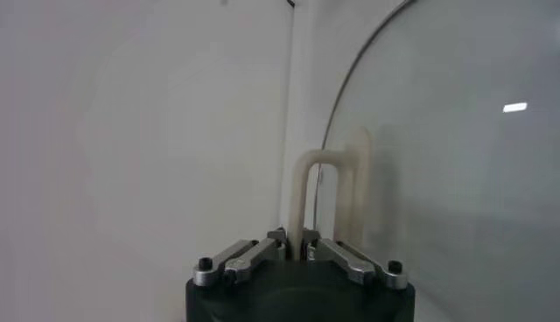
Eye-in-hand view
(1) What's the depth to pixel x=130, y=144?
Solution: 53.2 cm
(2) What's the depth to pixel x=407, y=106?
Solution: 19.4 cm
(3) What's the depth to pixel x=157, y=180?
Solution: 54.0 cm
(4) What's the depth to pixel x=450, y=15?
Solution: 16.0 cm
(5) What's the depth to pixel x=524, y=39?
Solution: 12.0 cm
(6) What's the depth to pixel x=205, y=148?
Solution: 55.2 cm
